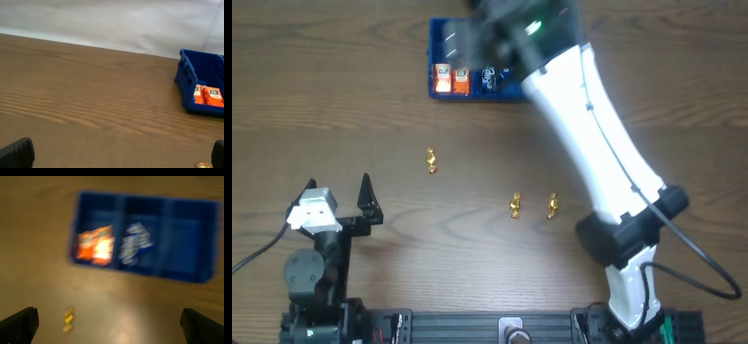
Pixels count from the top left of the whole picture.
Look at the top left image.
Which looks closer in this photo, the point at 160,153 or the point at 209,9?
the point at 160,153

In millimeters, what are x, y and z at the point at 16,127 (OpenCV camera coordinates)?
(-154, 71, 305)

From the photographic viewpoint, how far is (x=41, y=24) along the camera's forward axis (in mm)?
600

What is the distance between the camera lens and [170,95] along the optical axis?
0.423 meters

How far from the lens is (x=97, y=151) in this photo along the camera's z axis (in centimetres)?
28.2

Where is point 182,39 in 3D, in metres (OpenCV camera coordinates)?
(0.213, -0.134, 0.544)

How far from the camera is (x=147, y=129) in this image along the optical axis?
0.329m

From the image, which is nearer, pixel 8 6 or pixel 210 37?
pixel 210 37

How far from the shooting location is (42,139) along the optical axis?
0.291 metres

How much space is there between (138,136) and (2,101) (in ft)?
0.853

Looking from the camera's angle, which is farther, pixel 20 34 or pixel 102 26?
pixel 20 34

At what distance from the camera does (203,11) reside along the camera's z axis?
1.624 ft

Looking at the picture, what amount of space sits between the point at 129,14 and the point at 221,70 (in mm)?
292

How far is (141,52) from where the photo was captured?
23.21 inches

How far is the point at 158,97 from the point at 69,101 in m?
0.195

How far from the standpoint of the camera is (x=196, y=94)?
379 mm

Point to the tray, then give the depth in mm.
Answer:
(186, 82), 385 mm

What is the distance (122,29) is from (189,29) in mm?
196
